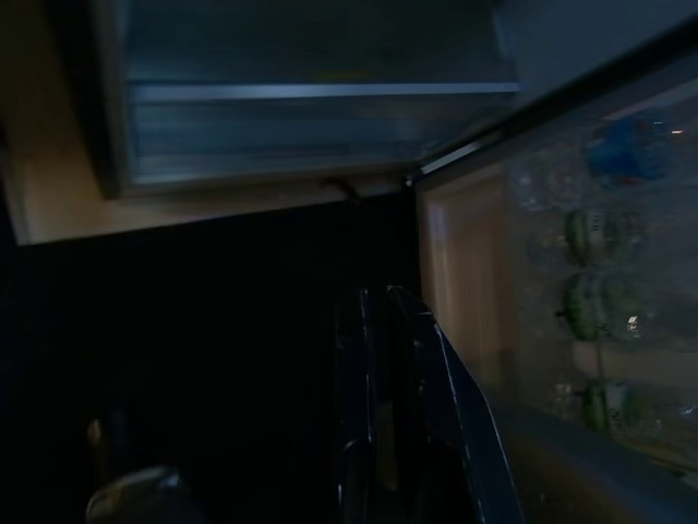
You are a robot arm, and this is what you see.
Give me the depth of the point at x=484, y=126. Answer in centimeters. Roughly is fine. I'd say 60 cm.
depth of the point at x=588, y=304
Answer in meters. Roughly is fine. I'd estimate 0.41 m.
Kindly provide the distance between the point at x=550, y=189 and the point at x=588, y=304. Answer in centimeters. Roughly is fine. Straight line: 12 cm.
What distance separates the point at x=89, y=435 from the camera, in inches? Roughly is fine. The camera is 21 in from the point at x=89, y=435.
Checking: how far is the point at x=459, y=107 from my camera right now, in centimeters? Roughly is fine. The point at x=459, y=107 sits about 54 cm away.
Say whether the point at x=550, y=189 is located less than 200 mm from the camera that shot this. Nope
